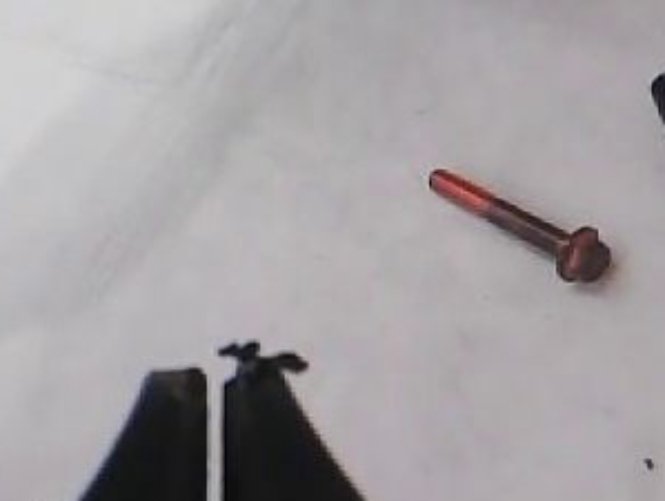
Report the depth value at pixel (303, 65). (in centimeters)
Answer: About 49.0 cm from the camera.
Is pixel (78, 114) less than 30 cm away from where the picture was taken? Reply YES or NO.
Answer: NO.
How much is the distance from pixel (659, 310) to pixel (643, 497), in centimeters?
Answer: I get 6.1 cm.
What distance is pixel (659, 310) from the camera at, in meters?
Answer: That's 0.390 m.
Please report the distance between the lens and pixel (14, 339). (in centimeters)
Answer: It's roughly 50.4 cm from the lens.
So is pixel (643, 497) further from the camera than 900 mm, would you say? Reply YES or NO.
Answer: NO.
